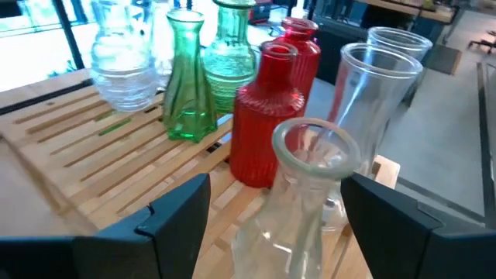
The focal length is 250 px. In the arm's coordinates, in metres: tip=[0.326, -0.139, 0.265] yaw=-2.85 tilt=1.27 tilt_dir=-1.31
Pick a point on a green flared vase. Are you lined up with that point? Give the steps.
Green flared vase: at (186, 85)
Where the gripper would land if it went straight down: (277, 182)
Error right in the picture ≈ -0.075 m
Error up in the picture ≈ 0.159 m
Picture right, in the arm's axes = (cos(yaw), sin(yaw)) = (cos(-2.85), sin(-2.85)) = (-0.958, -0.287)
Picture up, in the arm's axes = (-sin(yaw), cos(yaw)) = (0.287, -0.958)
Move = error right × picture right + error up × picture up = -0.075 × (-0.958, -0.287) + 0.159 × (0.287, -0.958) = (0.117, -0.131) m
Target = tip + move = (0.326, -0.139) + (0.117, -0.131) = (0.443, -0.270) m
Length of the move = √(0.117² + (-0.131)²) = 0.176 m
Lined up (within 0.02 m)? 0.176 ≥ 0.02, so no
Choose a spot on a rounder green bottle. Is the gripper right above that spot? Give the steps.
Rounder green bottle: at (231, 57)
Where the gripper would land if it went straight down: (277, 182)
Error right in the picture ≈ -0.033 m
Error up in the picture ≈ 0.208 m
Picture right, in the arm's axes = (cos(yaw), sin(yaw)) = (cos(-2.85), sin(-2.85)) = (-0.958, -0.287)
Picture up, in the arm's axes = (-sin(yaw), cos(yaw)) = (0.287, -0.958)
Move = error right × picture right + error up × picture up = -0.033 × (-0.958, -0.287) + 0.208 × (0.287, -0.958) = (0.091, -0.190) m
Target = tip + move = (0.326, -0.139) + (0.091, -0.190) = (0.417, -0.329) m
Length of the move = √(0.091² + (-0.190)²) = 0.211 m
Lined up (within 0.02 m)? 0.211 ≥ 0.02, so no
